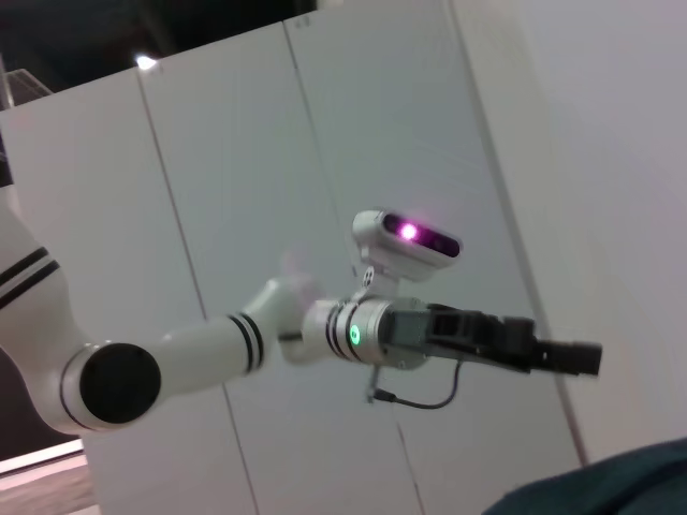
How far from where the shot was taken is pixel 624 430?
3.938 ft

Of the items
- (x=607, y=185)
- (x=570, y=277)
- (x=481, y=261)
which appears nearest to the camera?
(x=607, y=185)

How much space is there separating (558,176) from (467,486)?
0.821 metres

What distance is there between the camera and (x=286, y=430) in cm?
160.6

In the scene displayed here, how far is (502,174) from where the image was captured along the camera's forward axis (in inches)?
58.37

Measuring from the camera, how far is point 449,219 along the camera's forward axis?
1554mm

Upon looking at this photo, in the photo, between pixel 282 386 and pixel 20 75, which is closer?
pixel 282 386

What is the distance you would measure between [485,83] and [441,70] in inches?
6.72

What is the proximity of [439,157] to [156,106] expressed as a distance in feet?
2.291

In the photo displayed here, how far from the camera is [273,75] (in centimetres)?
157.7

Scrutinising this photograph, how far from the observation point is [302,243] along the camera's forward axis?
1.593m

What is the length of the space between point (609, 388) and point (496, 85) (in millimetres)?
633

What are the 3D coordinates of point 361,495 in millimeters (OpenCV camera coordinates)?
(25, 575, 1594)

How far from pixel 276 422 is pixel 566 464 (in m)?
0.698

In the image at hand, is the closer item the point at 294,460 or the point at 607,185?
the point at 607,185

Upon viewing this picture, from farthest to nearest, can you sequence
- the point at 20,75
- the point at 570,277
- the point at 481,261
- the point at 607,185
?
the point at 20,75 → the point at 481,261 → the point at 570,277 → the point at 607,185

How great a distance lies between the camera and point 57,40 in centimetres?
446.8

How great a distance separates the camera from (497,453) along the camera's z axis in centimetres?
156.0

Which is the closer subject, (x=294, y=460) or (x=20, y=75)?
(x=294, y=460)

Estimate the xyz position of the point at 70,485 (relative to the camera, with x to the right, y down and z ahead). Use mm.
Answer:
(-1982, 1598, 4637)

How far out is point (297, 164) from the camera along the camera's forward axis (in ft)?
5.195

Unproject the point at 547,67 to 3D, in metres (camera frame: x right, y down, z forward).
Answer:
(0.316, -0.309, 1.049)

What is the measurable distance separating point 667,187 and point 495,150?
27.72 inches
